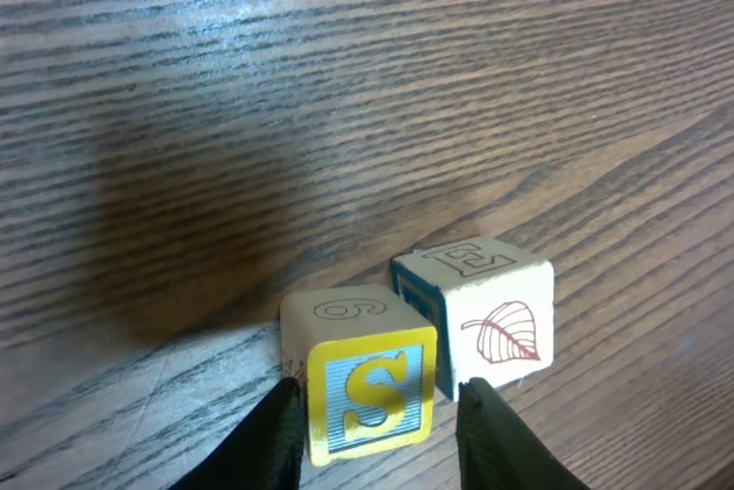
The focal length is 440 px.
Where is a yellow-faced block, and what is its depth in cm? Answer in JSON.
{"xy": [358, 339], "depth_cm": 8.9}
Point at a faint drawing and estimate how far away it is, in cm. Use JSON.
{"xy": [506, 334], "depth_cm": 10.4}
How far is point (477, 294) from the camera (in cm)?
9.9
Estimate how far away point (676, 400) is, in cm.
19.1
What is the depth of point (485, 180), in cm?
12.8
